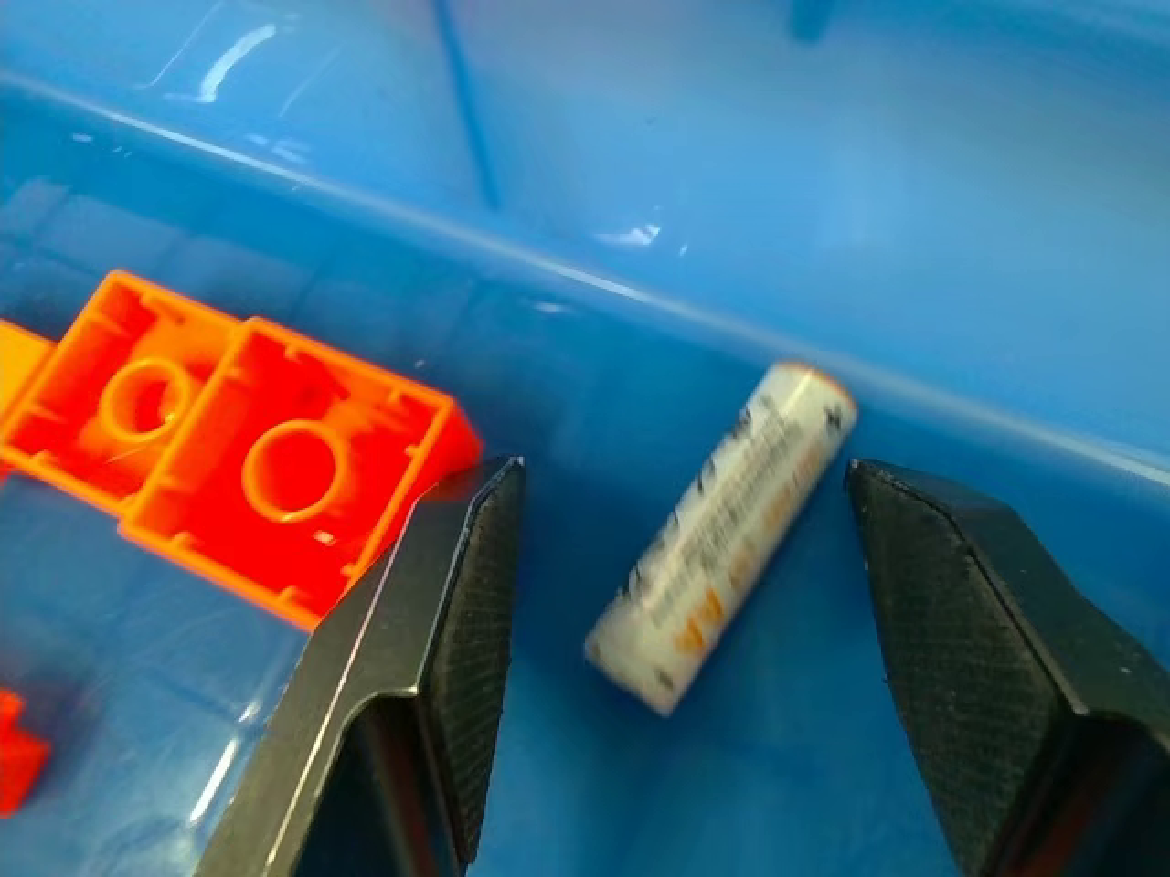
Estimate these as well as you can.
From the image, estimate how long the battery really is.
2.0 inches.

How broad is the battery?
0.6 inches.

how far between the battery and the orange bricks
2.7 inches.

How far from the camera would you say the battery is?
3.7 inches.

